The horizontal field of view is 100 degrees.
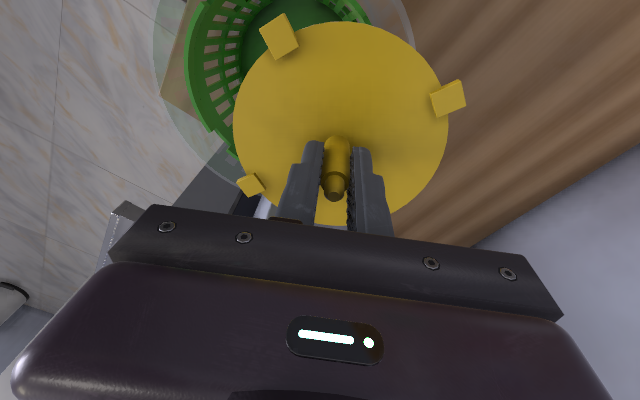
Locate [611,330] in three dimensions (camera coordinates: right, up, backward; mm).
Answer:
(257, -115, -239)

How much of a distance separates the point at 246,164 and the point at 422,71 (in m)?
0.12

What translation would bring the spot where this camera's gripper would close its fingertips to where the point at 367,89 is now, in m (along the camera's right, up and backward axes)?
(0.017, 0.037, 0.010)

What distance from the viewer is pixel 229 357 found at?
0.05m

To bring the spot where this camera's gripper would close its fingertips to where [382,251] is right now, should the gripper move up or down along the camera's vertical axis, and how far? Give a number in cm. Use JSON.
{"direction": "down", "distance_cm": 3.9}

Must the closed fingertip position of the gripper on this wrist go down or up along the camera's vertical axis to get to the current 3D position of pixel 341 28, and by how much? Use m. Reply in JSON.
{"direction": "up", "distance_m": 0.061}

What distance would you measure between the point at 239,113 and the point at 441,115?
0.390ft

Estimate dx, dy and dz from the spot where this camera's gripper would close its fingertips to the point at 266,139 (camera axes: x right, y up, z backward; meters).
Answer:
(-0.044, 0.014, -0.013)

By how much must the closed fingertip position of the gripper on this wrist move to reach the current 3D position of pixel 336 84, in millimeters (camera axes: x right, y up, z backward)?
(0, 40, 11)

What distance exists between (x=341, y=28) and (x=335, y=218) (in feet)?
0.41

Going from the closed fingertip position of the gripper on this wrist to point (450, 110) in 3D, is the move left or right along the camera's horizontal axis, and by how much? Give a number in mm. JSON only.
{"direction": "right", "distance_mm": 63}

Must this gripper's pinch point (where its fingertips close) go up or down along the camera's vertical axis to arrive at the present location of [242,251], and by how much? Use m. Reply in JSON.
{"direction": "down", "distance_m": 0.038}

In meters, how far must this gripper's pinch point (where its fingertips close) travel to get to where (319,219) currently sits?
0.06

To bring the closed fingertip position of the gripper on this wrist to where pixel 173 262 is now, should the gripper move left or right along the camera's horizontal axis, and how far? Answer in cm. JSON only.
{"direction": "left", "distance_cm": 4.4}

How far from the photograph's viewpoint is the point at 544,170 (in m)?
0.32

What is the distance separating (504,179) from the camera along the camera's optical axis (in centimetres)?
32.8

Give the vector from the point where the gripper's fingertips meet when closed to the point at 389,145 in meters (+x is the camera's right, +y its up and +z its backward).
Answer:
(0.034, 0.010, -0.008)

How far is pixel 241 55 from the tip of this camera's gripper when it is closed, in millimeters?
168

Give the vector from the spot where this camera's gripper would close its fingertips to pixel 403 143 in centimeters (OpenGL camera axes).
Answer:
(4.2, 1.1, -0.7)

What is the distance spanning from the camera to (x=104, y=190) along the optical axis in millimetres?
1442
